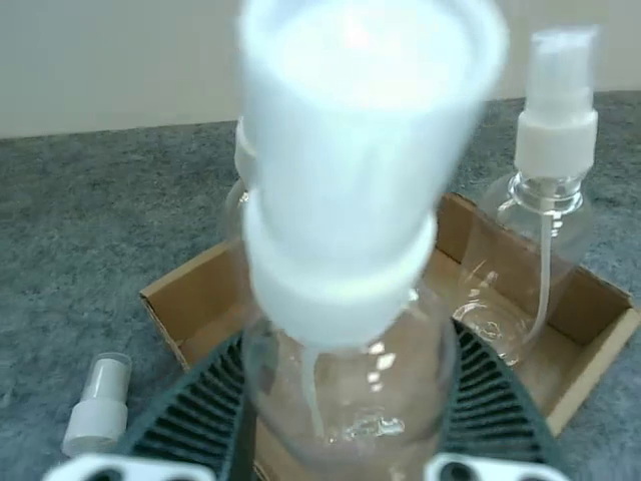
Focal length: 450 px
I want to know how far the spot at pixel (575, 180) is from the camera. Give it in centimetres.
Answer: 14.5
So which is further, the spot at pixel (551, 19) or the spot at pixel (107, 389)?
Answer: spot at pixel (551, 19)
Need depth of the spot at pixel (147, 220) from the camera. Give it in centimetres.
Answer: 29.4
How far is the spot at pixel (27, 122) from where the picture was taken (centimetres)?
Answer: 35.7
